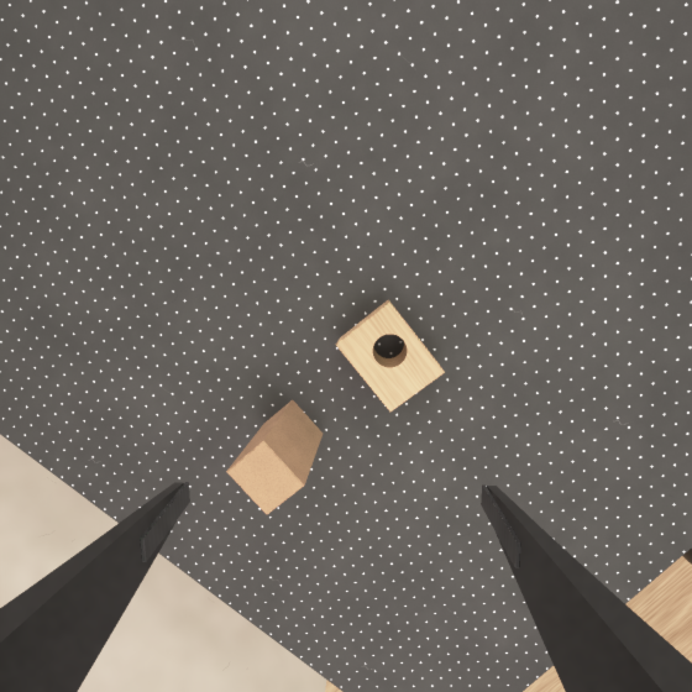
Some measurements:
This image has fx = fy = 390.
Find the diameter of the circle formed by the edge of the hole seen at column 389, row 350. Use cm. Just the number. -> 2.4
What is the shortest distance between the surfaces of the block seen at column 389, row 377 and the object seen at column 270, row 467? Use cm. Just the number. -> 6.1
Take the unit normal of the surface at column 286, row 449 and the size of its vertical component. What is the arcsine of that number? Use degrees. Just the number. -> 0
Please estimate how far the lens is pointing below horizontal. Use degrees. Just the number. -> 79
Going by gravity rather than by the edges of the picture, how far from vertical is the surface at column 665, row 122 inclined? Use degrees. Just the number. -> 90
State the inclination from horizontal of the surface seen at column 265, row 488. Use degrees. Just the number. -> 0
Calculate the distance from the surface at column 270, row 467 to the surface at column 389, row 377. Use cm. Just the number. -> 10.0
